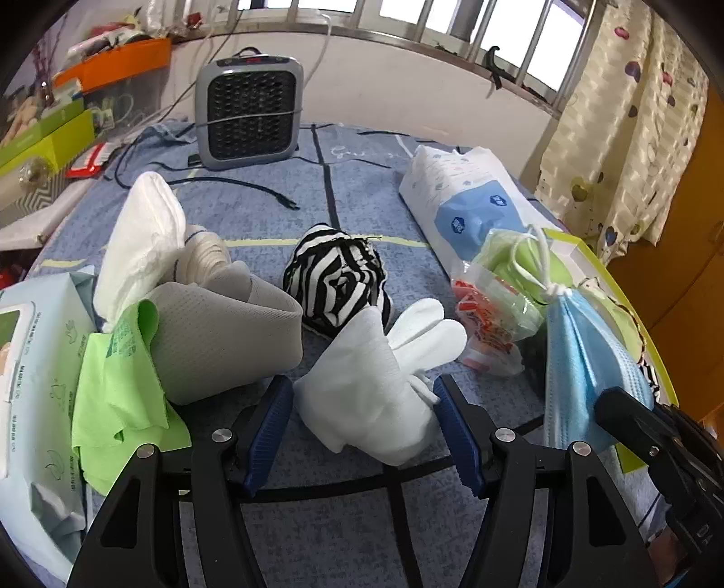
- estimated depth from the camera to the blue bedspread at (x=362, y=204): 0.250 meters
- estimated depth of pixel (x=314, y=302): 0.140 meters
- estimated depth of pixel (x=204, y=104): 0.190 meters
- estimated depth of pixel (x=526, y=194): 0.431 meters
